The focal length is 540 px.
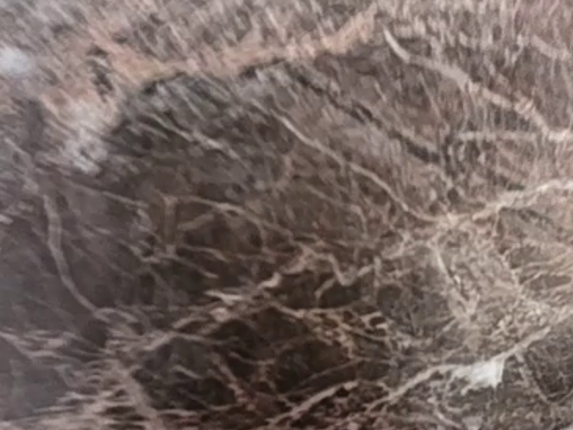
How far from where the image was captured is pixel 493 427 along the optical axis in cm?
10.3

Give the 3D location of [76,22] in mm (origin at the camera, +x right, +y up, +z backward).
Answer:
(-44, 41, -104)

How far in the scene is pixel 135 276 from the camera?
10.2 centimetres

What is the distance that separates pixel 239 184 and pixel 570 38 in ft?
0.268

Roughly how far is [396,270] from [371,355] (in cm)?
1.7

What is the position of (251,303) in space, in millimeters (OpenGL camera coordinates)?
(-7, -17, -103)

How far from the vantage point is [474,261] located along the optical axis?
0.105 metres

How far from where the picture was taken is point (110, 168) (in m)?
0.103

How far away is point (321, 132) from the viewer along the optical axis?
0.104 meters

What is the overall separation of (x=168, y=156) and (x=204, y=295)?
2.8 centimetres

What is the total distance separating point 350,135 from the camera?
0.343 feet

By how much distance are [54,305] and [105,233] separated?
0.019 meters

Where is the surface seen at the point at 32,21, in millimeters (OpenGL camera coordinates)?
(-55, 43, -103)

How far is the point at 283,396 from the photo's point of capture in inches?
4.02

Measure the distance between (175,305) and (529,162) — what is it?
7.9 cm

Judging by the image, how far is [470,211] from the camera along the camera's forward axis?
4.13 inches

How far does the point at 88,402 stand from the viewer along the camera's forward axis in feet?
0.330

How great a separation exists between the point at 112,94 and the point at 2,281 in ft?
0.147
